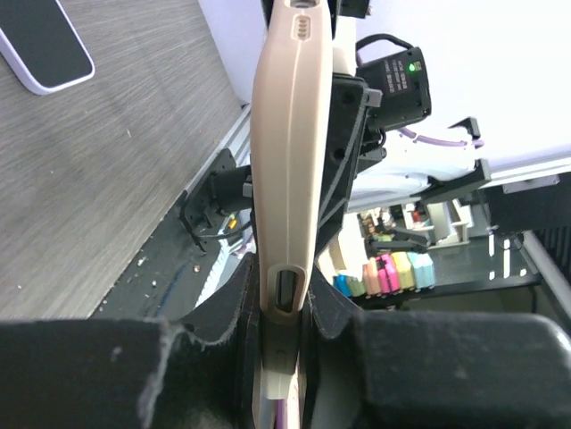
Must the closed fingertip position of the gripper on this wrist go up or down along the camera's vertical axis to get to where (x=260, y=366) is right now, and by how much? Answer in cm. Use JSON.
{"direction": "down", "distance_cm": 2.7}

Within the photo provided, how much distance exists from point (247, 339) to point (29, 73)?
0.295 metres

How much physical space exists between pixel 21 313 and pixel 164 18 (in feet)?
1.394

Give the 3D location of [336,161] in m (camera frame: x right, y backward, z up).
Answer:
(0.029, -0.201, 0.032)

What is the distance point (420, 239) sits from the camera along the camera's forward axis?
4.715ft

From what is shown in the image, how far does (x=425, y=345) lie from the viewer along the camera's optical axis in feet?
0.107

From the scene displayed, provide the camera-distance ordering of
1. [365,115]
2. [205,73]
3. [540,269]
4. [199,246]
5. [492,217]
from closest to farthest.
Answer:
[365,115], [199,246], [205,73], [492,217], [540,269]

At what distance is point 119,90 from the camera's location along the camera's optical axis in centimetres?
37.2

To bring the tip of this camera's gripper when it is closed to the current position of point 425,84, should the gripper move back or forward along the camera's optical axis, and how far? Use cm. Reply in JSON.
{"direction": "forward", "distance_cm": 11.5}

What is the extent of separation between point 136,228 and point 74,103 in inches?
5.05

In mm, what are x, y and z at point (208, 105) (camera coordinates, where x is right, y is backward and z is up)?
(-127, -568, 179)

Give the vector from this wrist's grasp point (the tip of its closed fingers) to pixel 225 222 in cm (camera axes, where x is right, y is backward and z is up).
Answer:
(-8.9, -38.2, 1.0)

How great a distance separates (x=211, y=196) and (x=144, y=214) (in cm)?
13.3

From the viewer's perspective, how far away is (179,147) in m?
0.463

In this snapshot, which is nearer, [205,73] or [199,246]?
[199,246]

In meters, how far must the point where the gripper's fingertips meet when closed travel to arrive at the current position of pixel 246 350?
0.075

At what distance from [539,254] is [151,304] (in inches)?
201.11

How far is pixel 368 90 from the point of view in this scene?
211 mm

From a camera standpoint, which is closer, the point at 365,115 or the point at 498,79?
the point at 365,115

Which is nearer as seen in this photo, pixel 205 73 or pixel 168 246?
pixel 168 246

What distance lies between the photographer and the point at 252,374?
0.081 meters

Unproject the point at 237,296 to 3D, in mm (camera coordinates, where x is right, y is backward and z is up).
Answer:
(-13, -92, -21)

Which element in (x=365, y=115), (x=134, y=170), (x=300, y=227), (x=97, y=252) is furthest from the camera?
(x=134, y=170)

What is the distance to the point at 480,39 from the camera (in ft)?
1.988

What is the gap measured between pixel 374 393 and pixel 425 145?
0.423 m

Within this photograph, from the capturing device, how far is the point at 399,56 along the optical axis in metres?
0.271

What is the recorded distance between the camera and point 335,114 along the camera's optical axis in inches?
7.84
